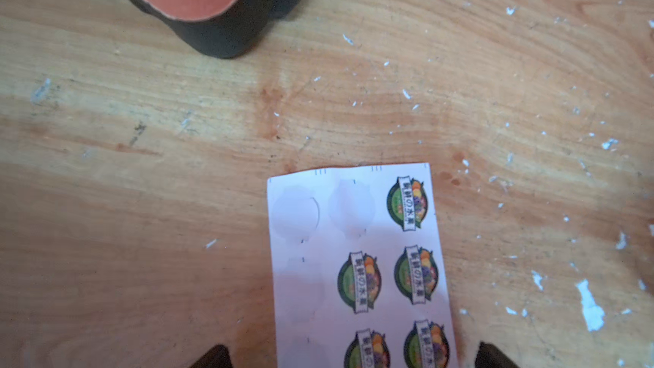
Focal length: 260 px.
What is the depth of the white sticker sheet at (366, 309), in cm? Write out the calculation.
True size ≈ 7.3 cm
Endpoints: (274, 314), (449, 305)
Size in pixels = √((449 - 274)² + (314 - 305)²) = 175 px
Depth = focal length × true size / size in pixels = 260 × 7.3 / 175 = 10.8 cm
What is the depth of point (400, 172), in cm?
11.7
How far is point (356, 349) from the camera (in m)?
0.104
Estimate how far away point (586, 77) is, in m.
0.131
